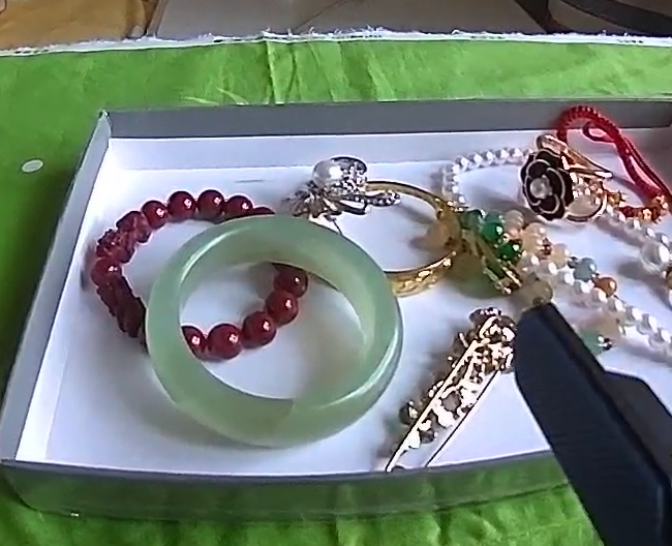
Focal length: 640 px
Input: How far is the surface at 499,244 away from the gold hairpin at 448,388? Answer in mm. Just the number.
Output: 63
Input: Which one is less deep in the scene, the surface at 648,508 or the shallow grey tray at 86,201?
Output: surface at 648,508
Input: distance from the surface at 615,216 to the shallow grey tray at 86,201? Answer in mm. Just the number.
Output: 221
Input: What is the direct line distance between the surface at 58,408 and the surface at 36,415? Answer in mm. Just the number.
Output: 16
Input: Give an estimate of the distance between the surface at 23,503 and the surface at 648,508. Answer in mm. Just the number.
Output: 160
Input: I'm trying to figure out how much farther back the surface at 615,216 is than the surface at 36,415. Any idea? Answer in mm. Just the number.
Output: 95
